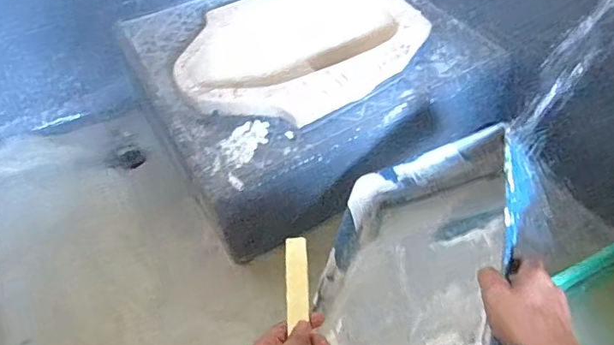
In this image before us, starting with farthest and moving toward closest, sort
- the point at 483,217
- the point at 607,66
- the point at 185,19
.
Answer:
1. the point at 185,19
2. the point at 607,66
3. the point at 483,217

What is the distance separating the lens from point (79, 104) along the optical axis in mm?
1209

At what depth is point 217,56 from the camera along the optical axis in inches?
39.34

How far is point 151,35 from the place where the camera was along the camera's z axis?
110.1 cm

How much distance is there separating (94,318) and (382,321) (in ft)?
1.742

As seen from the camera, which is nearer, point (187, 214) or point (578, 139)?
point (578, 139)

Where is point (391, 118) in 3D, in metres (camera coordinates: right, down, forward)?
(0.151, -0.096, 0.882)

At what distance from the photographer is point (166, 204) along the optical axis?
3.432 ft

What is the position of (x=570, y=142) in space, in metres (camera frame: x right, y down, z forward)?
(0.477, -0.054, 0.888)

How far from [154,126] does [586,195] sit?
938mm

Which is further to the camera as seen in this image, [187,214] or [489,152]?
[187,214]

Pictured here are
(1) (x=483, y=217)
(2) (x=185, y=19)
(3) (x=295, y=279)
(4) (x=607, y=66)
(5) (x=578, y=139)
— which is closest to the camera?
(3) (x=295, y=279)

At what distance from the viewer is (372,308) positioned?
2.160 feet

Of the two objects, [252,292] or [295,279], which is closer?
[295,279]

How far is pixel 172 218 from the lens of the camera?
1.020 metres

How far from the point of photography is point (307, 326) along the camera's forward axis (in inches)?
20.57

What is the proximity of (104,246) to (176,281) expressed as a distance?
0.179m

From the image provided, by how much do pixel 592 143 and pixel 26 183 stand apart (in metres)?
1.136

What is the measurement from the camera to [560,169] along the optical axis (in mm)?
917

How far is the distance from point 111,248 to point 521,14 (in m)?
0.893

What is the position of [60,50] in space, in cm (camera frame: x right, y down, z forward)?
(-55.7, -27.6, 113.2)

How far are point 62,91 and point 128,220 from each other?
39.1 centimetres

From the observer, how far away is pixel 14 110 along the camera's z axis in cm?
115.1
